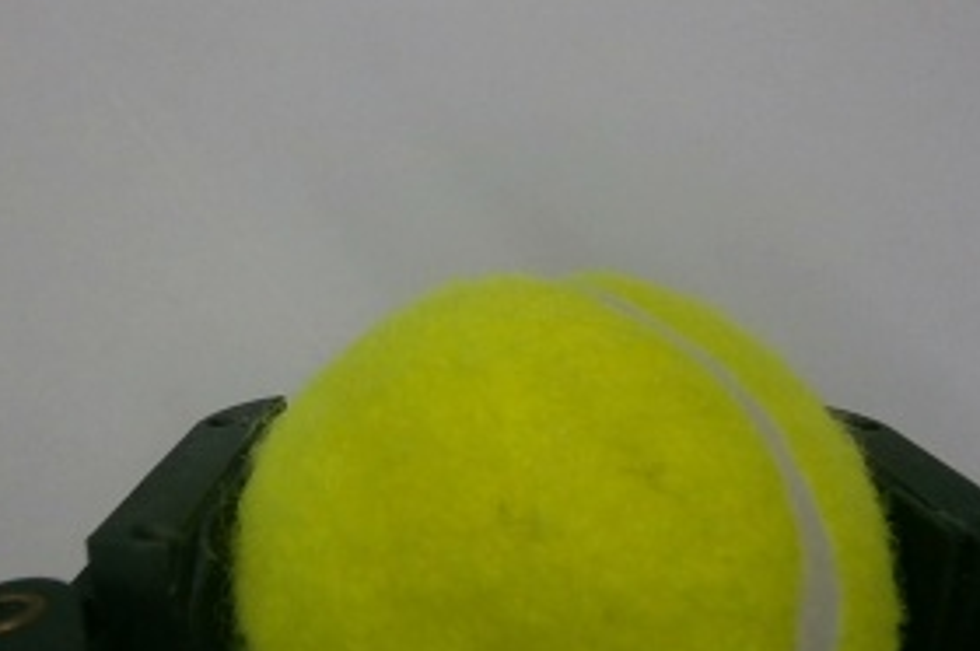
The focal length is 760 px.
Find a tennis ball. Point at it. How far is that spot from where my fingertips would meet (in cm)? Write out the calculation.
Where the fingertips would meet: pixel (530, 463), depth ~ 11.2 cm
Tennis ball: pixel (568, 610), depth ~ 6.1 cm
Forward = object depth - fingertip depth = 6.1 - 11.2 = -5.1 cm
Right of the fingertips ~ -0.1 cm
Down from the fingertips ~ 0.8 cm
Total distance = sqrt(forward**2 + right**2 + down**2) = sqrt((-5.1)**2 + (-0.1)**2 + 0.8**2) = 5.2 cm
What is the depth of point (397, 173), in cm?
15.1
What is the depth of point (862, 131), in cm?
15.1
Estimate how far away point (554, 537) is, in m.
0.06
